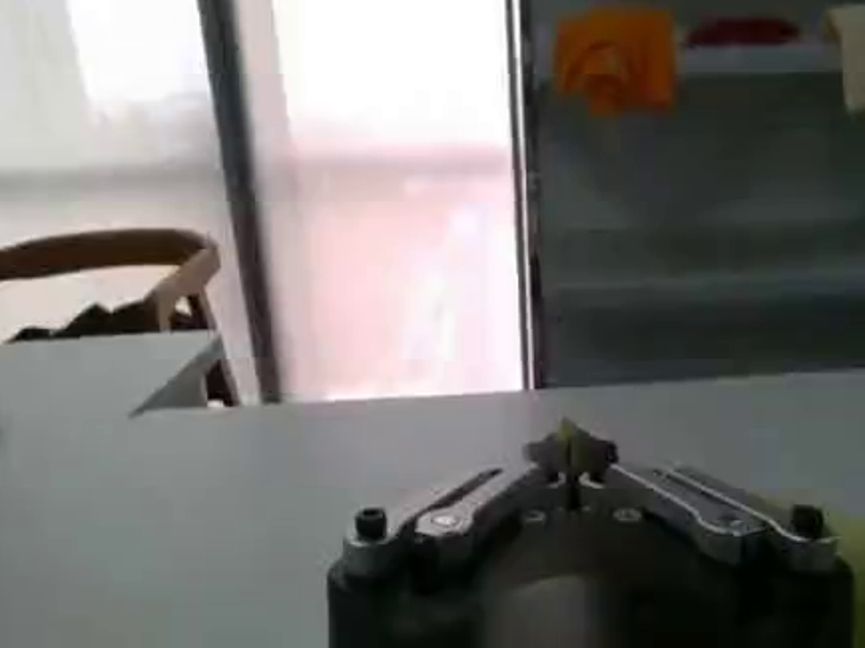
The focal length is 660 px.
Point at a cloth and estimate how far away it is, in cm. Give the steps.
Position in the image: (616, 44)
Endpoints: (555, 61), (674, 61)
Apparent size = 674 - 555 = 119 px
Physical size ~ 18.1 cm
Distance from the camera = focal length * physical size / apparent size = 660 * 18.1 / 119 = 100.4 cm
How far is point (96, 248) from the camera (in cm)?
154.6
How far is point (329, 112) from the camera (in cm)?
156.7
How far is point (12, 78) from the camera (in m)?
1.550
